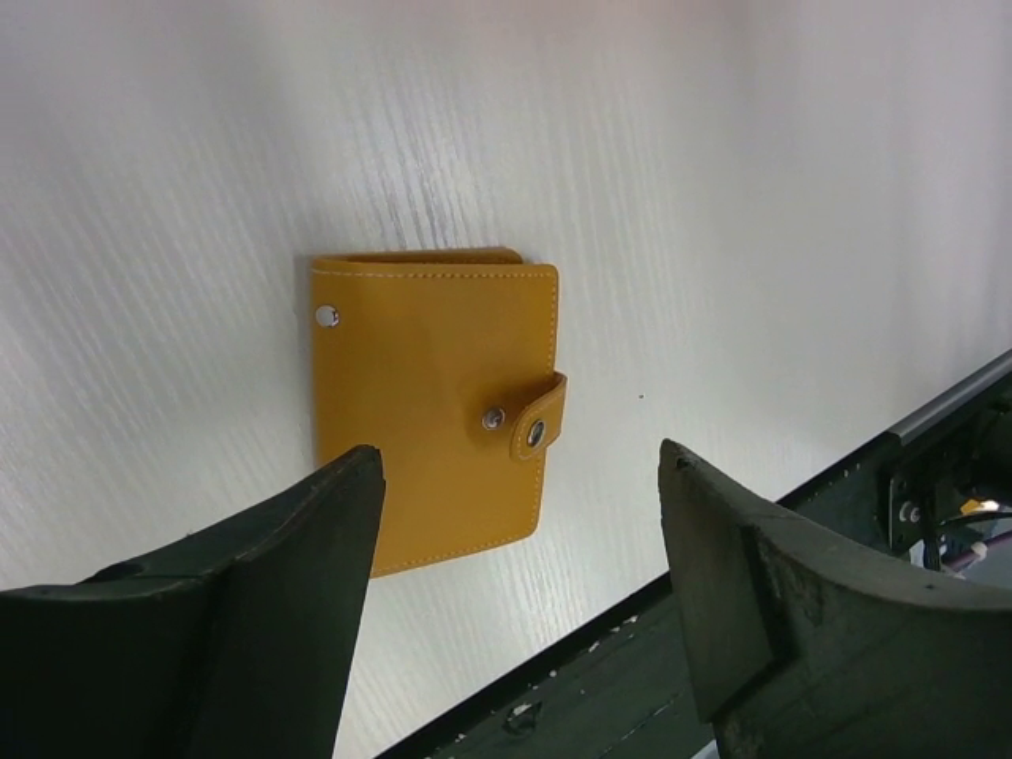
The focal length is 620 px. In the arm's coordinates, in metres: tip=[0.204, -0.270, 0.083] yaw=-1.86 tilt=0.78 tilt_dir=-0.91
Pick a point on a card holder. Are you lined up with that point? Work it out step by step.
Card holder: pixel (430, 411)
Going straight down, the gripper lands at: (430, 401)
Offset right in the picture: about 0.000 m
Offset up in the picture: about -0.003 m
Picture right, in the arm's axes = (cos(yaw), sin(yaw)) = (cos(-1.86), sin(-1.86)) = (-0.285, -0.958)
Picture up, in the arm's axes = (-sin(yaw), cos(yaw)) = (0.958, -0.285)
Move = offset right * picture right + offset up * picture up = 0.000 * (-0.285, -0.958) + (-0.003) * (0.958, -0.285) = (-0.003, 0.001) m
Goal = tip + move = (0.204, -0.270) + (-0.003, 0.001) = (0.201, -0.269) m
Distance to move = sqrt((-0.003)^2 + 0.001^2) = 0.003 m
Lined up (within 0.02 m)? 0.003 < 0.02, so yes
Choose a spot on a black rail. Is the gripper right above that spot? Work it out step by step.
Black rail: pixel (633, 664)
Going straight down, the gripper lands at: (430, 401)
Offset right in the picture: about 0.105 m
Offset up in the picture: about -0.156 m
Picture right, in the arm's axes = (cos(yaw), sin(yaw)) = (cos(-1.86), sin(-1.86)) = (-0.285, -0.958)
Picture up, in the arm's axes = (-sin(yaw), cos(yaw)) = (0.958, -0.285)
Move = offset right * picture right + offset up * picture up = 0.105 * (-0.285, -0.958) + (-0.156) * (0.958, -0.285) = (-0.179, -0.056) m
Goal = tip + move = (0.204, -0.270) + (-0.179, -0.056) = (0.025, -0.326) m
Distance to move = sqrt((-0.179)^2 + (-0.056)^2) = 0.188 m
Lined up (within 0.02 m)? 0.188 >= 0.02, so no
